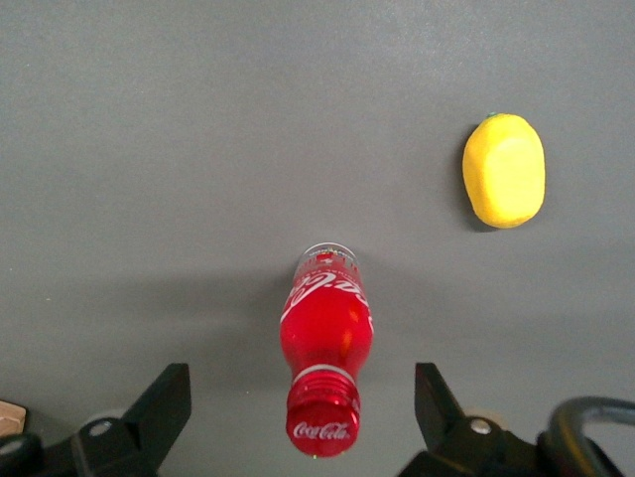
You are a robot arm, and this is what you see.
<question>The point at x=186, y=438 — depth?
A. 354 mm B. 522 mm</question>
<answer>A</answer>
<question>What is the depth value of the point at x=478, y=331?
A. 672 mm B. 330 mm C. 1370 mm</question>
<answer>B</answer>
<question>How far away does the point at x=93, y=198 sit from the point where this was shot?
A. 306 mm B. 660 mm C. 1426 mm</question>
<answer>A</answer>
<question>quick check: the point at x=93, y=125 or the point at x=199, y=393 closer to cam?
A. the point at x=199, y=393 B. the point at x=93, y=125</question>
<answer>B</answer>
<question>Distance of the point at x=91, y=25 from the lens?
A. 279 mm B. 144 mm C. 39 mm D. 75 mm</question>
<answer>A</answer>
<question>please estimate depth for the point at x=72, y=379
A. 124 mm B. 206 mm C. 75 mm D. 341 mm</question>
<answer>D</answer>
